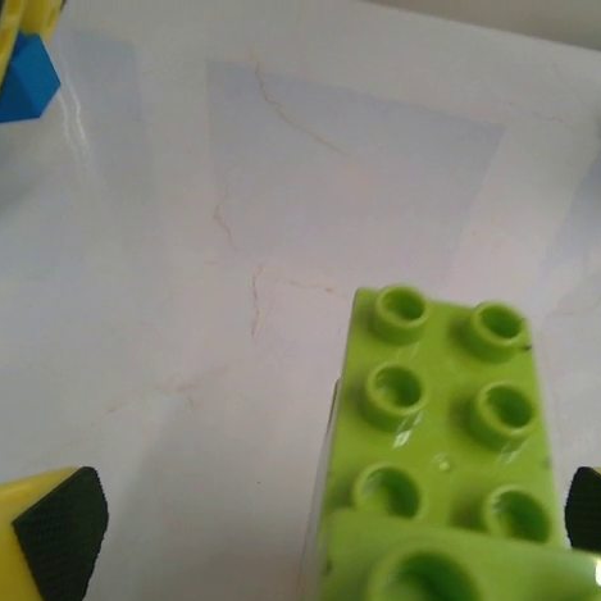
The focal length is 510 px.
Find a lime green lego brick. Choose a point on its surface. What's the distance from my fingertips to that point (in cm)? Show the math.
Where the fingertips would meet: pixel (335, 494), depth ~ 9.4 cm
Lime green lego brick: pixel (438, 445), depth ~ 7.3 cm
Ahead = object depth - fingertip depth = 7.3 - 9.4 = -2.1 cm
Right of the fingertips ~ 1.5 cm
Down from the fingertips ~ -1.5 cm
Straight-line distance = sqrt(ahead**2 + right**2 + down**2) = sqrt((-2.1)**2 + 1.5**2 + (-1.5)**2) = 3.0 cm
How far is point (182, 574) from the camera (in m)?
0.15
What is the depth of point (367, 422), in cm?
7.4
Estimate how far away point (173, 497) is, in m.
0.16
